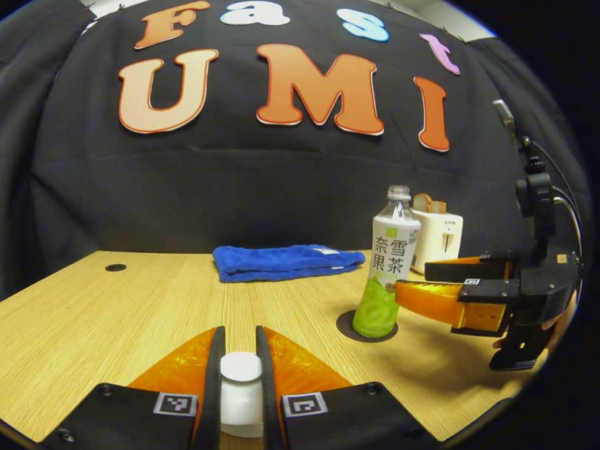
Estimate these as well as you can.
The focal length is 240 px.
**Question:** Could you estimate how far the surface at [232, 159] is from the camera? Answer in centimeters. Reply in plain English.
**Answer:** From where the picture was taken, the surface at [232, 159] is about 60.5 cm away.

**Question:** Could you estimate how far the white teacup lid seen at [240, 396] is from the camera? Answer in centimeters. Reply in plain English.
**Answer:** From where the picture was taken, the white teacup lid seen at [240, 396] is about 7.9 cm away.

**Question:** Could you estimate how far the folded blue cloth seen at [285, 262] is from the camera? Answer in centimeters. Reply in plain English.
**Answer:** From where the picture was taken, the folded blue cloth seen at [285, 262] is about 55.9 cm away.

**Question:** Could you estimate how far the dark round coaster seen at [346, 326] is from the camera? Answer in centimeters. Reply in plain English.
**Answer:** From where the picture was taken, the dark round coaster seen at [346, 326] is about 33.8 cm away.

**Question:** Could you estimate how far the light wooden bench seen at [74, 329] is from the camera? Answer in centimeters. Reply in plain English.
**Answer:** From where the picture was taken, the light wooden bench seen at [74, 329] is about 18.9 cm away.

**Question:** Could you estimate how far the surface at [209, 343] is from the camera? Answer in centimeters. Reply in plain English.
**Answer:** From where the picture was taken, the surface at [209, 343] is about 11.5 cm away.

